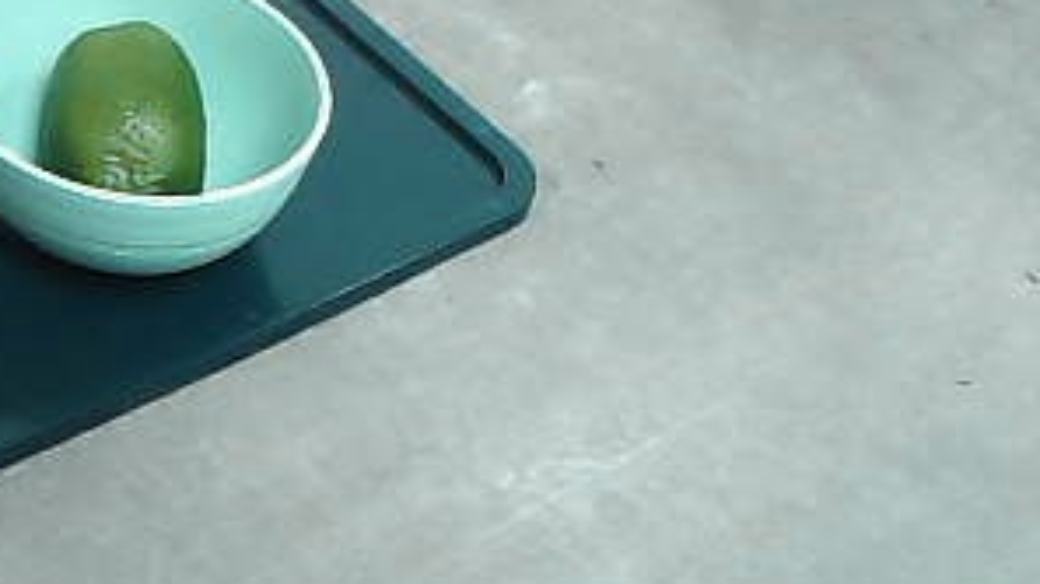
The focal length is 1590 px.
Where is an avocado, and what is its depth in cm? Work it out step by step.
Pixel: (124, 106)
Edges: (43, 106), (201, 106)
Apparent size = 201 - 43 = 158 px
Physical size: about 4.9 cm
Depth = focal length * physical size / apparent size = 1590 * 4.9 / 158 = 49.3 cm
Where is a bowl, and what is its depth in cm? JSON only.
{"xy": [264, 78], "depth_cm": 51.8}
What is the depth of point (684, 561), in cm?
47.1
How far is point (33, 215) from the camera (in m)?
0.470
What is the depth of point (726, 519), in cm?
48.5
